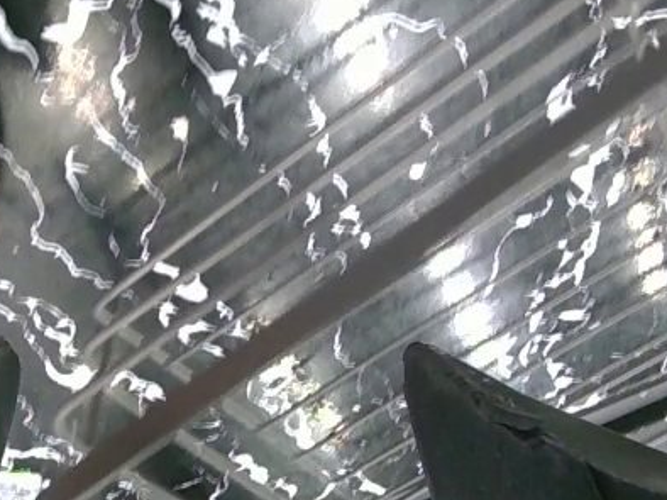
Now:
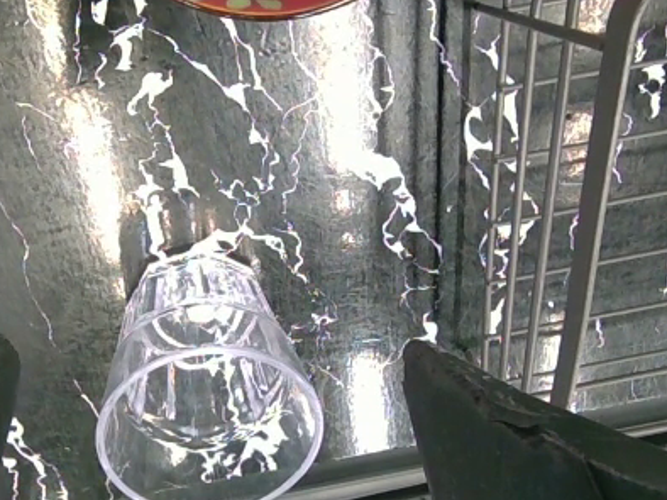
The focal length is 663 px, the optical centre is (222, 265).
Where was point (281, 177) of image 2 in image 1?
hidden
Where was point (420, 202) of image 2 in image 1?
[162, 384]
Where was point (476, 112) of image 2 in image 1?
[168, 306]
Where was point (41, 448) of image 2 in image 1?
out of view
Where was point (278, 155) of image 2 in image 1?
out of view
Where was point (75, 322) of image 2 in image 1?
out of view
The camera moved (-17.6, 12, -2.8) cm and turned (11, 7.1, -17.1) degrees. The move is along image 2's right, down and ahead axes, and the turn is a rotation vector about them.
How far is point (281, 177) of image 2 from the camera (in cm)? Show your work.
Same point in image 1: hidden, so can't triangulate
Depth ~ 29.1 cm
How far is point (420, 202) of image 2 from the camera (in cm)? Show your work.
Same point in image 1: (162, 384)
Lens distortion: small
With the camera's turn undone = (162, 384) rotated by (-11, -7.1, 17.1) degrees = (18, 486)
Disparity in x = 18 - 420 = -402 px
Pixels from centre = 18 - 222 = -204 px
Depth = (focal length * move right - pixels from centre * move ahead) / disparity = (663 * (-17.6) - (-204) * (-2.8)) / (-402) = (-11668.8 - 571.2) / (-402) = -12240 / (-402) = 30.4 cm
